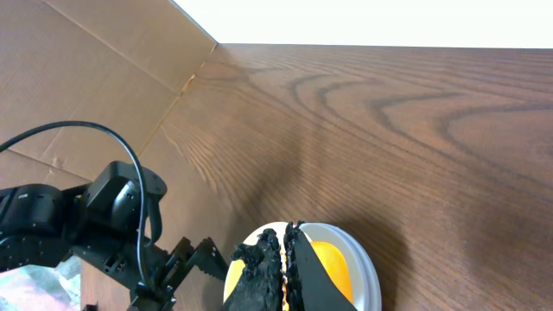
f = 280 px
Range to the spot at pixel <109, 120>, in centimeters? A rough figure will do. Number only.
84
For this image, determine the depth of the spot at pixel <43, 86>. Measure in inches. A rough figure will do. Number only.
29
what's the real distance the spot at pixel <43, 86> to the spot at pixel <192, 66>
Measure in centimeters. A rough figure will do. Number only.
40
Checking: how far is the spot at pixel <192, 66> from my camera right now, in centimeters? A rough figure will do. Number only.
92
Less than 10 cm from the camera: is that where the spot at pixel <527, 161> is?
No
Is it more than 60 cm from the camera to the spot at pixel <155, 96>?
Yes
